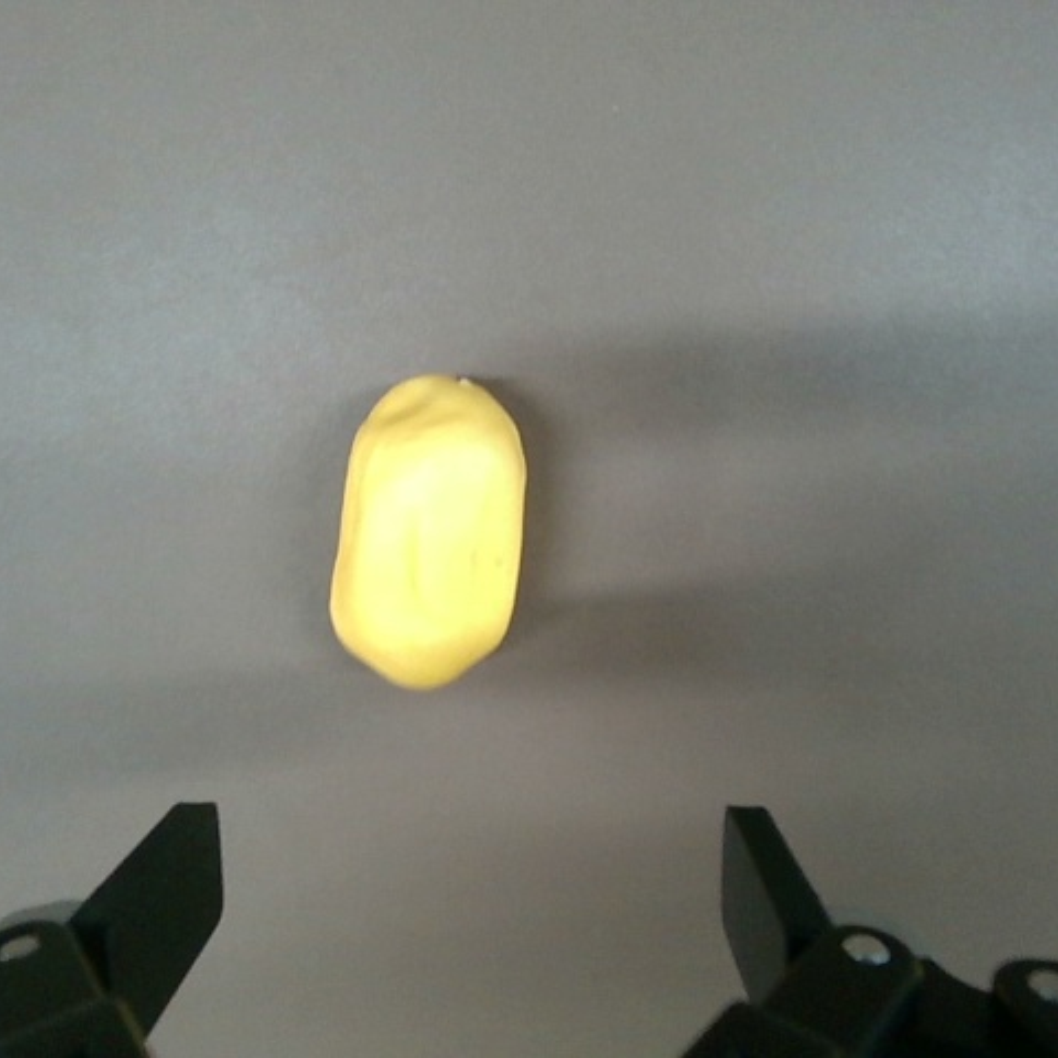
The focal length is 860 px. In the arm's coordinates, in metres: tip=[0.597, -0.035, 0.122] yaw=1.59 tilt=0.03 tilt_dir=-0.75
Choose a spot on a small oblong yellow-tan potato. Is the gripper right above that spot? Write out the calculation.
Small oblong yellow-tan potato: pixel (435, 486)
Going straight down, the gripper lands at: (504, 681)
Error right in the image ~ -0.016 m
Error up in the image ~ 0.068 m
Image right, in the arm's axes = (cos(yaw), sin(yaw)) = (cos(1.59), sin(1.59)) = (-0.019, 1.000)
Image up, in the arm's axes = (-sin(yaw), cos(yaw)) = (-1.000, -0.019)
Move = error right * image right + error up * image up = -0.016 * (-0.019, 1.000) + 0.068 * (-1.000, -0.019) = (-0.068, -0.017) m
New position = tip + move = (0.597, -0.035) + (-0.068, -0.017) = (0.529, -0.052) m
Distance to move = sqrt((-0.068)**2 + (-0.017)**2) = 0.070 m
Lined up (within 0.02 m)? 0.070 >= 0.02, so no
